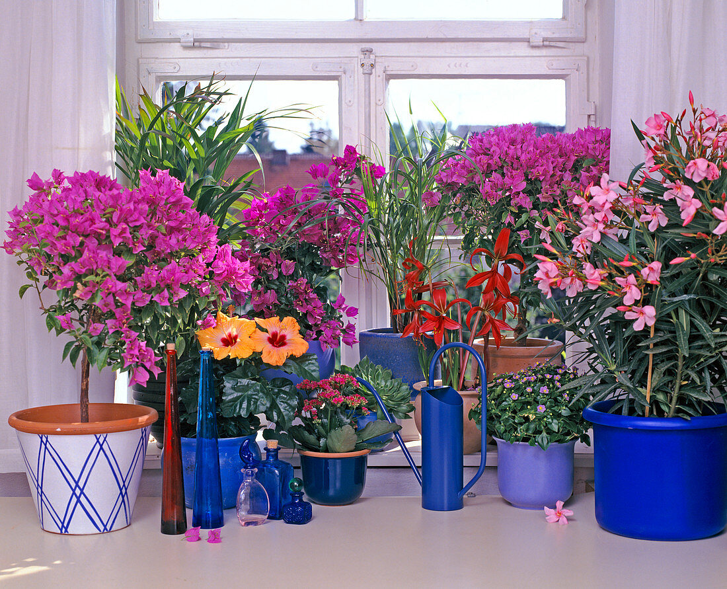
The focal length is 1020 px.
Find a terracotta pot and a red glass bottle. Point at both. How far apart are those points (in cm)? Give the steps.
Terracotta pot: pixel (84, 464), depth: about 173.9 cm
Red glass bottle: pixel (172, 457), depth: about 175.7 cm
Gap in the image plane: about 14.7 cm
Depth gap = 175.7 - 173.9 = 1.8 cm
Total distance = sqrt(gap in the image plane^2 + depth gap^2) = sqrt(14.7^2 + 1.8^2) = 14.8 cm
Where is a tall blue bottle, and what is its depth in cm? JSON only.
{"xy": [206, 453], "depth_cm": 177.0}
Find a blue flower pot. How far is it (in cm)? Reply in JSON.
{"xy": [535, 473], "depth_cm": 186.5}
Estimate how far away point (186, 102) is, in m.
2.090
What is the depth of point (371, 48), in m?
2.342
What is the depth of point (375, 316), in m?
2.346
